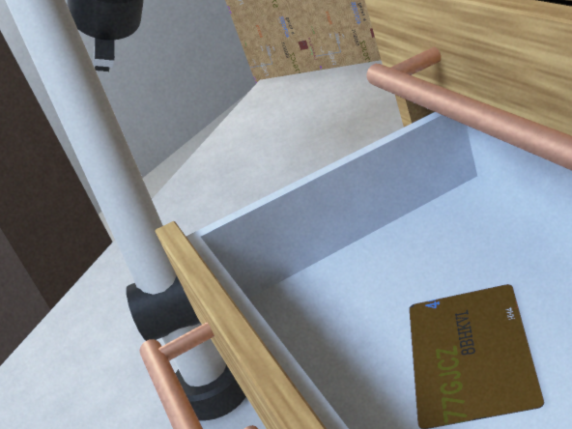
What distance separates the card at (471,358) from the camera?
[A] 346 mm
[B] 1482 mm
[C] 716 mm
[A]

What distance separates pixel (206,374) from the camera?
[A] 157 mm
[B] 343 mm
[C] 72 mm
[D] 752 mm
[D]

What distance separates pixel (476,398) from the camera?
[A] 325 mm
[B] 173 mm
[A]

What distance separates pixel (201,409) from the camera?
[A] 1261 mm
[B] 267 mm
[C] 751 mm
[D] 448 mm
[C]

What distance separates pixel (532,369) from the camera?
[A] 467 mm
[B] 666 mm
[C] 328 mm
[C]

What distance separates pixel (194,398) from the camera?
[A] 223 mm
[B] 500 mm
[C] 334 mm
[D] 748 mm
[D]

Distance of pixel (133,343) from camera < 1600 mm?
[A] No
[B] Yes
[B]

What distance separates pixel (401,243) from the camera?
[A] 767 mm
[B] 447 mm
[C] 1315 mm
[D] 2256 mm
[B]

